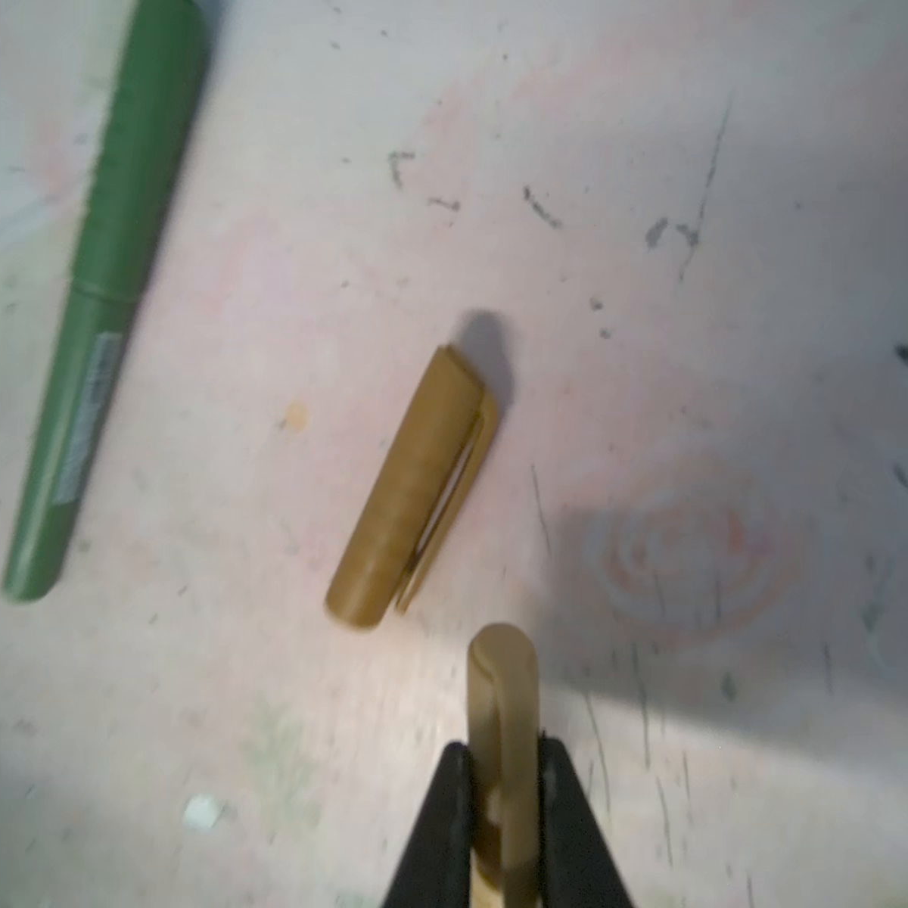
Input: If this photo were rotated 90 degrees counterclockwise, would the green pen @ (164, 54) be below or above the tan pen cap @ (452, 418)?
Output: Below.
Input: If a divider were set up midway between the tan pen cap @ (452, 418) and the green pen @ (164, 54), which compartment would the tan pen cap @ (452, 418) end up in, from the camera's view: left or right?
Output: Right.
